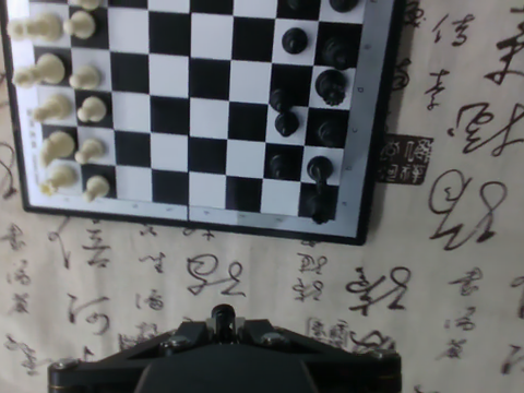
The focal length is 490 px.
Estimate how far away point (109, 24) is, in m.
0.271
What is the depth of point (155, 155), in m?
0.296
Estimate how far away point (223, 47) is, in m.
0.267
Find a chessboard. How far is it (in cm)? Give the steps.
Pixel: (200, 105)
Edge pixels: (13, 122), (383, 122)
Size in pixels = 383 - 13 = 370 px
Physical size ≈ 21.8 cm
Distance from the camera = focal length × physical size / size in pixels = 490 × 21.8 / 370 = 28.9 cm
